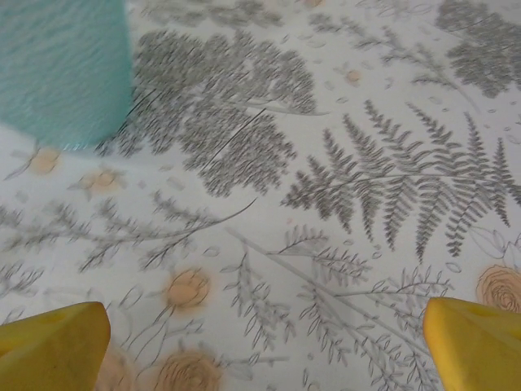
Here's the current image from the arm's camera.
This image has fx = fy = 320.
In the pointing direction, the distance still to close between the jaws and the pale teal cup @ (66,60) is 3.5 cm.
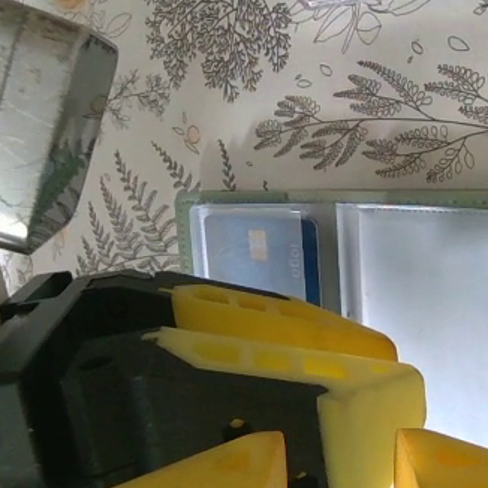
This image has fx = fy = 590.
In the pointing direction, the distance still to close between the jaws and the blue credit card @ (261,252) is 11.9 cm.
